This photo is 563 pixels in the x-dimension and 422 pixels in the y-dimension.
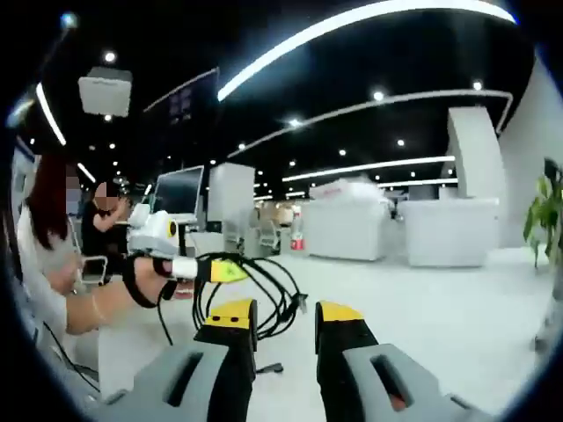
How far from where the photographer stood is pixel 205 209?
538.7cm

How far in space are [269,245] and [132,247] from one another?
130.36 inches

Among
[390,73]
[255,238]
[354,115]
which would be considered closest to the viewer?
[390,73]

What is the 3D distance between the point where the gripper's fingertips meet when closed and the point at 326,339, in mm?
62

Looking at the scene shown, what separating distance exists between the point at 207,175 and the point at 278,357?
569.9 cm

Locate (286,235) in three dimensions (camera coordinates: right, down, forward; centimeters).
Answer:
(-7.5, 41.2, 321.6)

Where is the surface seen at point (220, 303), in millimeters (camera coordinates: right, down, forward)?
(-146, 192, 333)

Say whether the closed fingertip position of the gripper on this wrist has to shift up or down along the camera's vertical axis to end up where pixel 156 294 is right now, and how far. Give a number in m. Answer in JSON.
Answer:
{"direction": "down", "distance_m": 0.060}

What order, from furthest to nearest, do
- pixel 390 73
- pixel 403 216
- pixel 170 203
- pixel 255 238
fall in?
pixel 255 238, pixel 390 73, pixel 170 203, pixel 403 216

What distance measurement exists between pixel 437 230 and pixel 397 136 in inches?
147.69

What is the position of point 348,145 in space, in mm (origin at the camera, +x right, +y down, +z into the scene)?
(1365, -1552, 4036)

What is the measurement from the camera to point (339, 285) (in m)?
0.451

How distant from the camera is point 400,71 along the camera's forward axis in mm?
1591

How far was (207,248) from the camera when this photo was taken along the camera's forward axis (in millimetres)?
1901

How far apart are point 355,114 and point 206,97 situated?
3.013m

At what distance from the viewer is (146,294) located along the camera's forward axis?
0.178m

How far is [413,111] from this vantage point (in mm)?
2371

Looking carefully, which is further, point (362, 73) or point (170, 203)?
point (362, 73)

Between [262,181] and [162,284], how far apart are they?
583.6 centimetres

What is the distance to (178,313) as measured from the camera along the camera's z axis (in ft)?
0.855

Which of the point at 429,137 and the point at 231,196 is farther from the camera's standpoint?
the point at 231,196

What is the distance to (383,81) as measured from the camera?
188.2 centimetres

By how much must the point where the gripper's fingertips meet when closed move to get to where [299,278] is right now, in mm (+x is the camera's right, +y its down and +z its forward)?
(15, 145, 405)

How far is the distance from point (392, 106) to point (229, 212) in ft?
14.237

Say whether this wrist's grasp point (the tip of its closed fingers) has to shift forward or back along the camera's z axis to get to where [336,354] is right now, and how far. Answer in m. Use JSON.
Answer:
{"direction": "back", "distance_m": 0.072}

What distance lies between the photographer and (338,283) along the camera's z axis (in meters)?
0.467

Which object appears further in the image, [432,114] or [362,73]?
[432,114]
